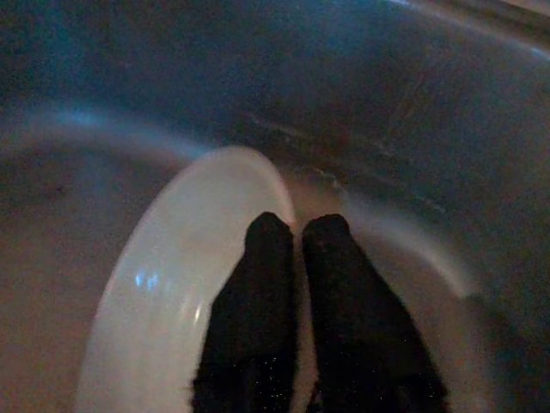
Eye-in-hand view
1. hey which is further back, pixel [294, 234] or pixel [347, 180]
pixel [347, 180]
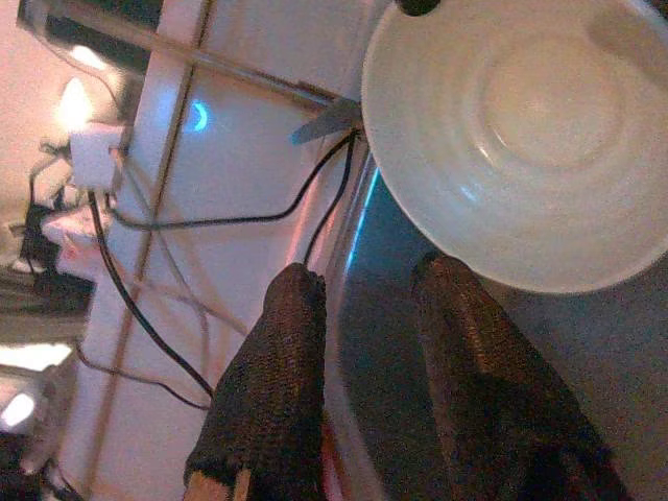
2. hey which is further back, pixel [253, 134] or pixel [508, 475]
pixel [253, 134]
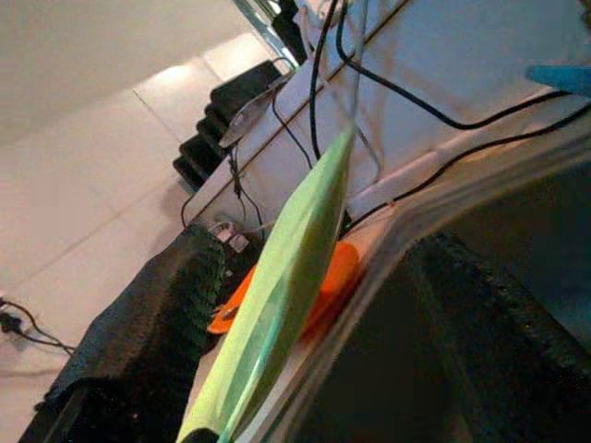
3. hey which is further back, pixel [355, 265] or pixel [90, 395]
pixel [355, 265]
